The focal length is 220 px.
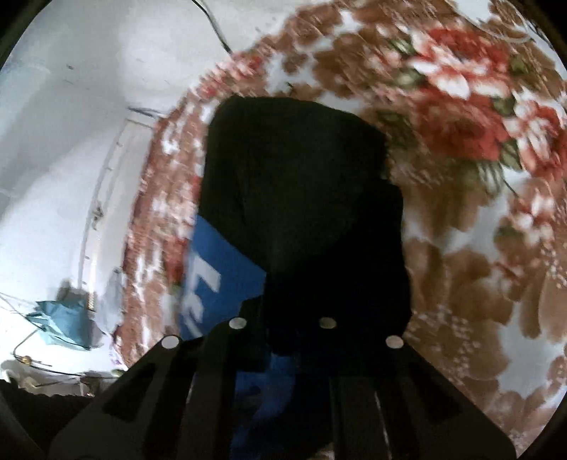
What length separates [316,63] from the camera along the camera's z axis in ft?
1.069

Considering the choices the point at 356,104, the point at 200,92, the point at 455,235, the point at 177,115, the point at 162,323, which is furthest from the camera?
the point at 177,115

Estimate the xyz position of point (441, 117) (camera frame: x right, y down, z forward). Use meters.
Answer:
(0.198, -0.140, 0.192)

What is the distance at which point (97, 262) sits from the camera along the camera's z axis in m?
0.846

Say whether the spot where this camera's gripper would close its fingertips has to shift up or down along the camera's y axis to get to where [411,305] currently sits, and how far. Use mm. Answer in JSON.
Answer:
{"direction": "down", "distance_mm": 39}

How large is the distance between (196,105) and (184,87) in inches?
9.21

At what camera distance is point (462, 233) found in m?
0.166

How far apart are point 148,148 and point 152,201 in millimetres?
448

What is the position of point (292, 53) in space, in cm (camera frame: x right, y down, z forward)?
(2.1, -39.1, 36.6)

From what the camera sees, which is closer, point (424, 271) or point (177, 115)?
point (424, 271)

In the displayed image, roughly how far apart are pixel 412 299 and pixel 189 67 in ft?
3.058

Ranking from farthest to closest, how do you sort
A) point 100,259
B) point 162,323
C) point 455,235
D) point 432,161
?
point 100,259 > point 162,323 > point 432,161 > point 455,235

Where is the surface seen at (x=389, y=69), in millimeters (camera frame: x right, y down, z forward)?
(163, -247, 238)

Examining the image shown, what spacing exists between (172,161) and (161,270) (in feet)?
1.302

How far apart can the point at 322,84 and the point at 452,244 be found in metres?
0.329

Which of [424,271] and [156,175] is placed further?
[156,175]

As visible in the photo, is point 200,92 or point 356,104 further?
point 200,92

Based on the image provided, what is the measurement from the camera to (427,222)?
0.635 ft

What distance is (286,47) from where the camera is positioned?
37.7 cm

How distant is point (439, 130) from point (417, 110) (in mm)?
44

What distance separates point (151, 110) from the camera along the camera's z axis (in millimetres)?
916

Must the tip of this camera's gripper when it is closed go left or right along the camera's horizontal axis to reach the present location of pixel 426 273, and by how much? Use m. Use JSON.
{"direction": "right", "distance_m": 0.143}

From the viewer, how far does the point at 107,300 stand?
75.2 centimetres

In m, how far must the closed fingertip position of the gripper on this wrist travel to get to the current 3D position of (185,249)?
0.427

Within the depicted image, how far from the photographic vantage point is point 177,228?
0.533 metres

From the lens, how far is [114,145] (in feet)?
2.814

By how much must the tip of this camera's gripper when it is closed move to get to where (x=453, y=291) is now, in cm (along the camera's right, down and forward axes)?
(17.0, 2.5, 3.3)
